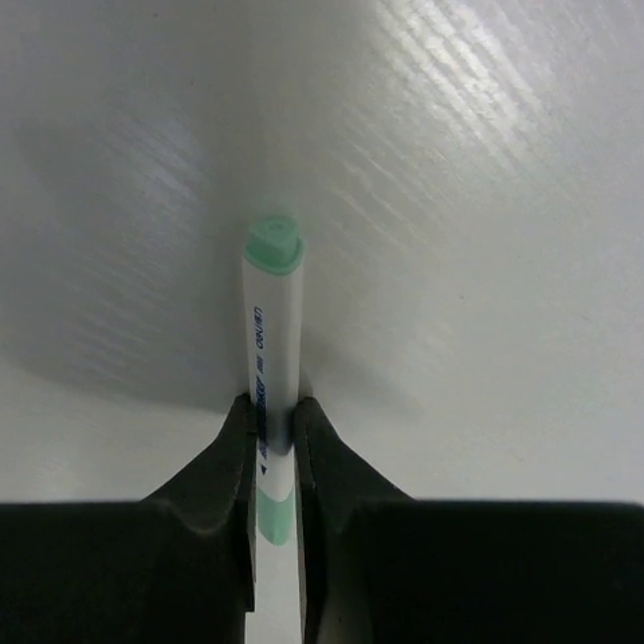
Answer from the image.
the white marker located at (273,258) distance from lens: 10.8 centimeters
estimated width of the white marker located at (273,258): 1.2 centimeters
